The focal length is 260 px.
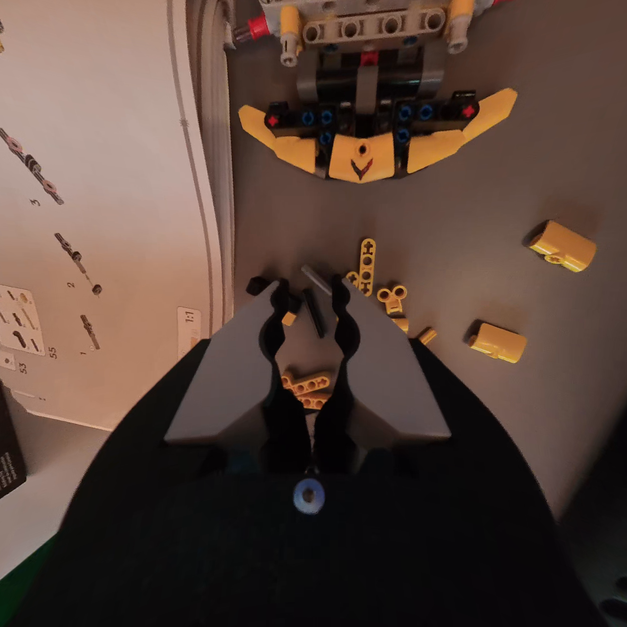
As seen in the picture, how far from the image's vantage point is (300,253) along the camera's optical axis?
15.3cm

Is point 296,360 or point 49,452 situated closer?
point 296,360

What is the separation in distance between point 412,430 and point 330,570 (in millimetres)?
34

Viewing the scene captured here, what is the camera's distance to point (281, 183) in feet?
0.473

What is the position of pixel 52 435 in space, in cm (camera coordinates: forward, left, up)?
(23.1, 22.9, -10.7)

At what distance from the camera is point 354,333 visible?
3.89 inches

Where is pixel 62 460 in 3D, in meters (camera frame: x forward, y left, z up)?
(0.239, 0.228, -0.133)

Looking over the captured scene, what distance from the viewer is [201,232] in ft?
0.487

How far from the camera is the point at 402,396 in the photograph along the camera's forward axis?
74mm

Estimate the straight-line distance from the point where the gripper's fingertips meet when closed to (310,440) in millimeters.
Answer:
107

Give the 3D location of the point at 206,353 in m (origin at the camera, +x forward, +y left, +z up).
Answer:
(0.088, 0.036, -0.013)

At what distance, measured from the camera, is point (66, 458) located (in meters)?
0.237

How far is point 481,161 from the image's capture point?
0.125 m

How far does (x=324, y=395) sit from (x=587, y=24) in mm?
209

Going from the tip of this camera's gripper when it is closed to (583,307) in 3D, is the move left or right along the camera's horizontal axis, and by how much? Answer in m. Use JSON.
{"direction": "right", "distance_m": 0.137}

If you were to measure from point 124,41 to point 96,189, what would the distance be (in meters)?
0.072

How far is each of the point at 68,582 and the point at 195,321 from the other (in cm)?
14.3

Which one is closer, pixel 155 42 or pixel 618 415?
pixel 155 42

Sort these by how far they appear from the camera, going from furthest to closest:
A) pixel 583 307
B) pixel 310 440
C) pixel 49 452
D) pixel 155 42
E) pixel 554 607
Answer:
1. pixel 49 452
2. pixel 310 440
3. pixel 583 307
4. pixel 155 42
5. pixel 554 607

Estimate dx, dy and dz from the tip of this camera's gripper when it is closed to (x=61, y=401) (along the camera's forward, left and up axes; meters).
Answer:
(0.064, 0.208, -0.087)

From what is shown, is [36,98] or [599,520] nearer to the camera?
[36,98]

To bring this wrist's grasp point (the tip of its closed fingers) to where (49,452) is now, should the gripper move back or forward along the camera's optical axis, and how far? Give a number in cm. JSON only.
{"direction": "forward", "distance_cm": 8.6}

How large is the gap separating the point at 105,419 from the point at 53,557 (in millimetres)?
216

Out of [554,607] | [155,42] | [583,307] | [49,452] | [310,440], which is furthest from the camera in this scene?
[49,452]

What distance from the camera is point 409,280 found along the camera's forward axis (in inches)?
5.74

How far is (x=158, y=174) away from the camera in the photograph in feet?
0.436

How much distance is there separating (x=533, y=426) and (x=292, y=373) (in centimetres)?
14.6
